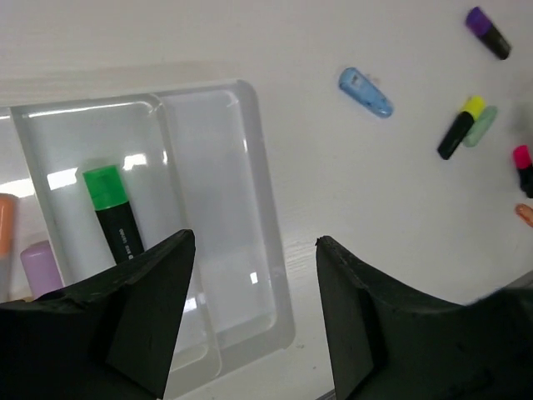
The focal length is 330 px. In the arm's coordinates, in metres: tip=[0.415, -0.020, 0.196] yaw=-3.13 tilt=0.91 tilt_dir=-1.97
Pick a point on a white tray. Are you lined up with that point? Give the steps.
White tray: at (187, 147)
Going straight down, the gripper lands at: (174, 208)
Error right in the picture ≈ 0.013 m
Error up in the picture ≈ 0.057 m
Picture right, in the arm's axes = (cos(yaw), sin(yaw)) = (cos(-3.13), sin(-3.13)) = (-1.000, -0.012)
Picture up, in the arm's axes = (-sin(yaw), cos(yaw)) = (0.012, -1.000)
Move = error right × picture right + error up × picture up = 0.013 × (-1.000, -0.012) + 0.057 × (0.012, -1.000) = (-0.012, -0.057) m
Target = tip + move = (0.415, -0.020) + (-0.012, -0.057) = (0.403, -0.077) m
Distance to move = √((-0.012)² + (-0.057)²) = 0.058 m
Lined up (within 0.02 m)? 0.058 ≥ 0.02, so no
